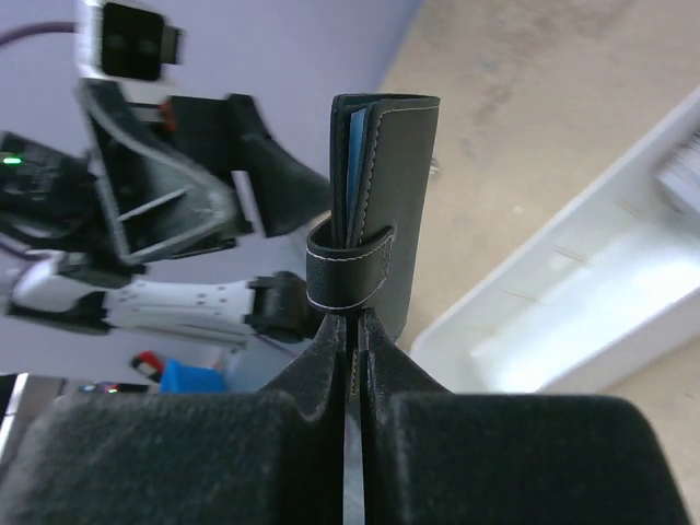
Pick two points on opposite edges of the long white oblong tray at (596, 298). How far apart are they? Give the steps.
Real size ≈ 12.5 cm
Edge pixels: (552, 220), (669, 351)
Size in pixels = √((669 - 552)² + (351 - 220)²) = 176 px
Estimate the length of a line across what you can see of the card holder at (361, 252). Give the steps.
Real size ≈ 6.6 cm
Edge pixels: (352, 311), (386, 94)
Size in pixels = √((386 - 352)² + (311 - 94)²) = 220 px
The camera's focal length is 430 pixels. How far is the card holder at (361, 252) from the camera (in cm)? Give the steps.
Depth = focal length × real size / size in pixels = 430 × 6.6 / 220 = 12.9 cm
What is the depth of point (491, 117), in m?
0.514
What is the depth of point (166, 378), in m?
0.945
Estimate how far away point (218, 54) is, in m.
0.662
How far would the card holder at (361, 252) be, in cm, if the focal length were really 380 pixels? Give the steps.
Depth = focal length × real size / size in pixels = 380 × 6.6 / 220 = 11.4 cm
